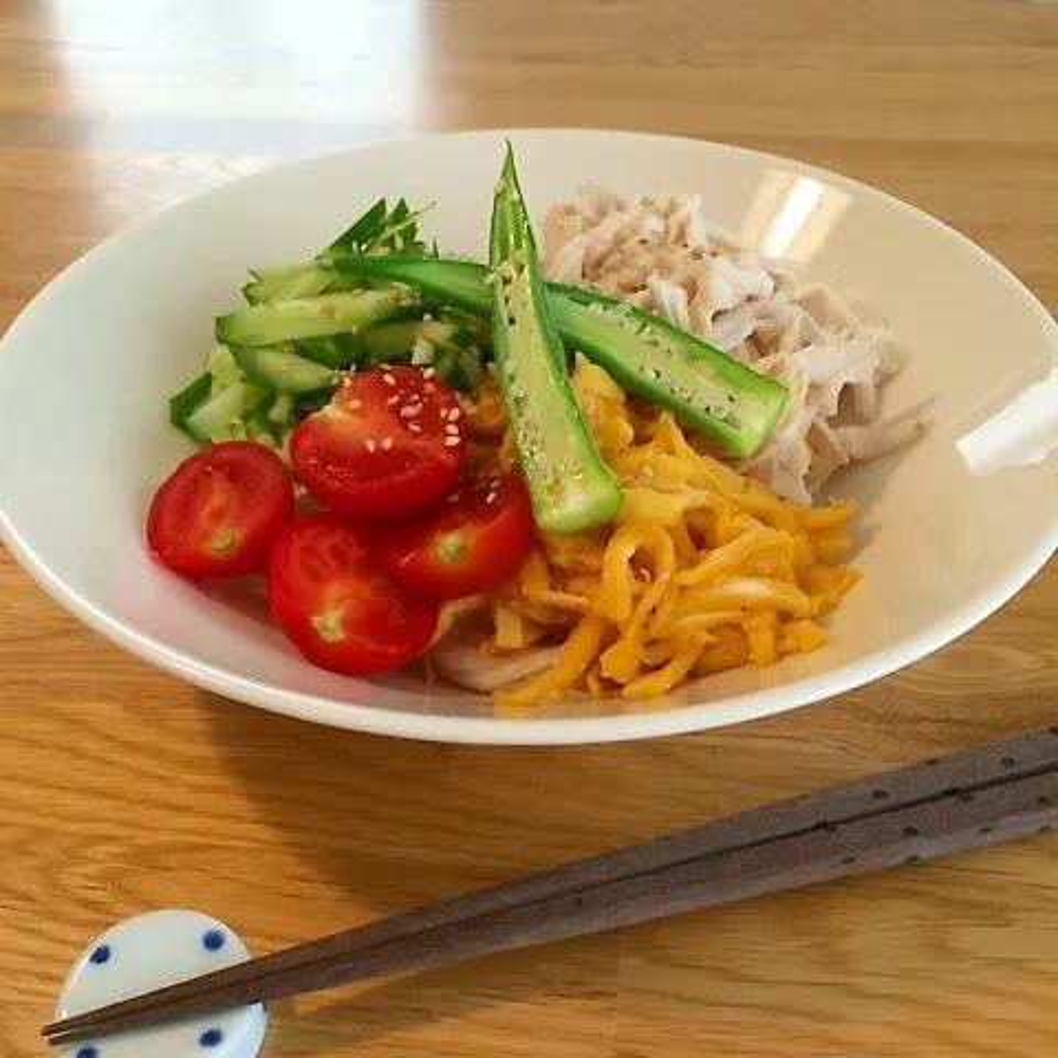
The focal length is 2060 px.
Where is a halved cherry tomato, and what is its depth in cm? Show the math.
Position in the image: (382, 444)
Endpoints: (298, 477), (461, 413)
Span in the image = √((461 − 298)² + (477 − 413)²) = 175 px
True span ≈ 3.0 cm
Depth = focal length × true span ÷ span in the image = 2060 × 3.0 ÷ 175 = 35.3 cm
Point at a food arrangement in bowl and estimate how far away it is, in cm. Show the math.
Position in the image: (532, 448)
Endpoints: (162, 488), (922, 428)
Span in the image = √((922 − 162)² + (488 − 428)²) = 762 px
True span ≈ 13.7 cm
Depth = focal length × true span ÷ span in the image = 2060 × 13.7 ÷ 762 = 37.0 cm
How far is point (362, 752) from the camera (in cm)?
35.9
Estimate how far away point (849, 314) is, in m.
0.418
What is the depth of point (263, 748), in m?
0.360
